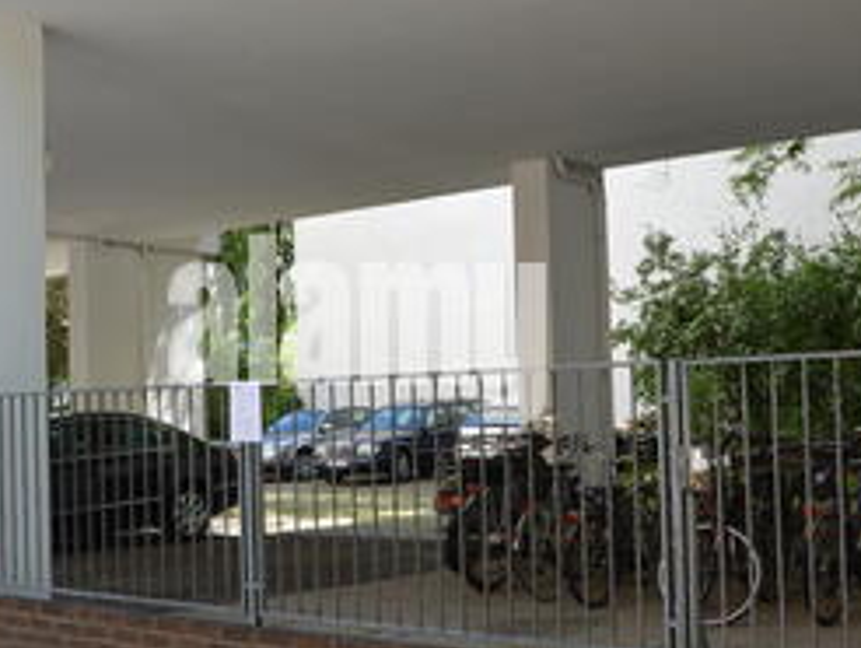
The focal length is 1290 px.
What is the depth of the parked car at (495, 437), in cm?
578.5
